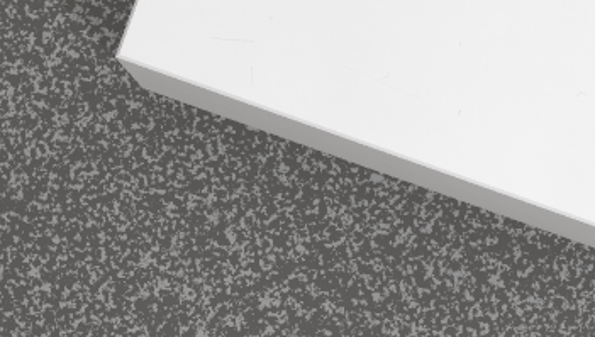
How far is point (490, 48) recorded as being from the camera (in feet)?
1.45

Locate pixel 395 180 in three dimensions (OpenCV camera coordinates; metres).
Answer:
(0.028, 0.003, 0.527)

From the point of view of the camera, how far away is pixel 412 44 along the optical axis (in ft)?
1.45

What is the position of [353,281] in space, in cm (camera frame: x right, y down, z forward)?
(1.6, 3.2, 52.5)

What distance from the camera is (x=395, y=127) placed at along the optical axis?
0.44m

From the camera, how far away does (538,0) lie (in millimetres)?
443

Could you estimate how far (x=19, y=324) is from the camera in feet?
1.72

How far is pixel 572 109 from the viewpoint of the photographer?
1.451ft

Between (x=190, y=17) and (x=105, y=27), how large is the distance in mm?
90

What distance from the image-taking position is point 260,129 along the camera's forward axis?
0.53 metres

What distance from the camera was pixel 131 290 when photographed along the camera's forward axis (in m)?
0.53

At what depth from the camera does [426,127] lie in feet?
1.45

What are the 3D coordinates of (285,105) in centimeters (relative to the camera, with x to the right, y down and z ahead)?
(-0.3, -1.5, 44.2)
